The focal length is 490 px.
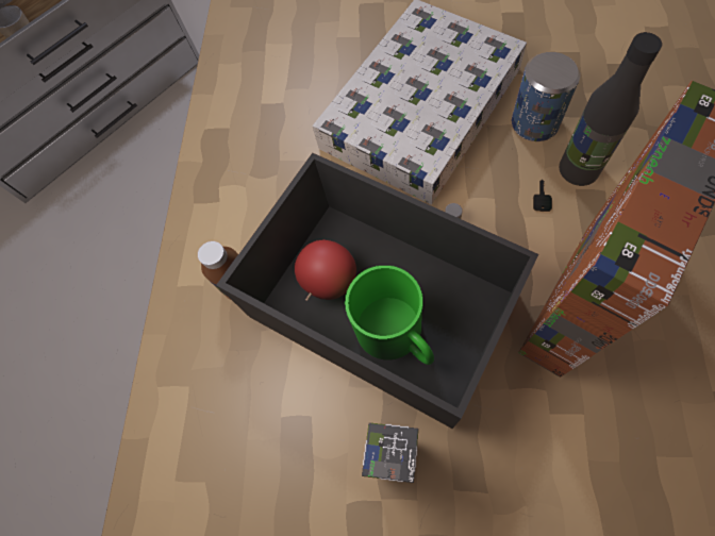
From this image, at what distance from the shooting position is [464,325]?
24.67 inches

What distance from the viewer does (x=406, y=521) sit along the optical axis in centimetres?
55.0

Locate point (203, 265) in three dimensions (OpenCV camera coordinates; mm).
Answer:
(-183, -3, 606)

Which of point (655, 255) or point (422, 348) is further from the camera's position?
point (422, 348)

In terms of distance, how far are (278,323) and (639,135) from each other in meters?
0.603

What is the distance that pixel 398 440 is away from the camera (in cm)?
40.4

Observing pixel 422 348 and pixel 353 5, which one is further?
pixel 353 5

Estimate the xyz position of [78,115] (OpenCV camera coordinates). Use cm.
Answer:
(-85.4, -46.8, 158.2)

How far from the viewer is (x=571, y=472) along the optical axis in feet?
1.798

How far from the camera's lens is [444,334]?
0.625 m

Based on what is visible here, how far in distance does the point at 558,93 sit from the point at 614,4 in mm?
351

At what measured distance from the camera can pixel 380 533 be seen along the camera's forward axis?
0.548m

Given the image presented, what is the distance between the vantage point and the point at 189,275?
701mm

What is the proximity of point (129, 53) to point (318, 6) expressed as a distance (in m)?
0.964

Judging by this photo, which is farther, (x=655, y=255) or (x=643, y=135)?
(x=643, y=135)

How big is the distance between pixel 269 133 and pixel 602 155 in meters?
0.493

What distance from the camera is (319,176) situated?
2.116 feet
